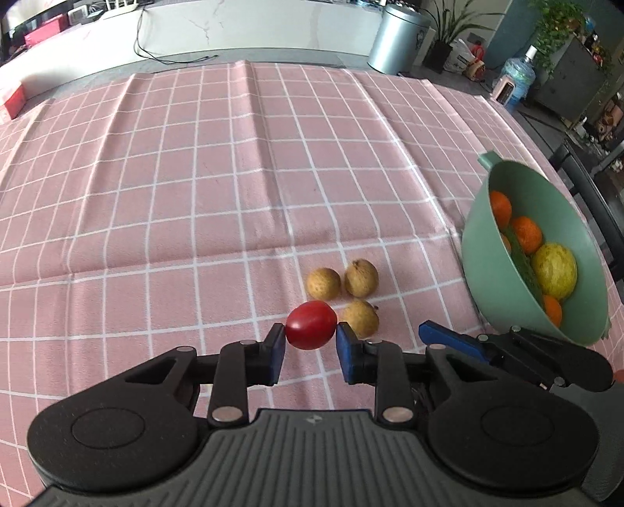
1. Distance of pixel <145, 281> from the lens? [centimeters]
Looks like 19.3 cm.
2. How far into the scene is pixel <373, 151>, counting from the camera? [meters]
0.310 m.
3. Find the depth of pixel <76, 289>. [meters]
That's 0.176 m.
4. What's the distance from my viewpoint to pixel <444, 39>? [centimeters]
137.3 cm from the camera.
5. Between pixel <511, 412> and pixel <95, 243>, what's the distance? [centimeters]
Roughly 27.6 cm.
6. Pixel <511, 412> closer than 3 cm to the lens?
No
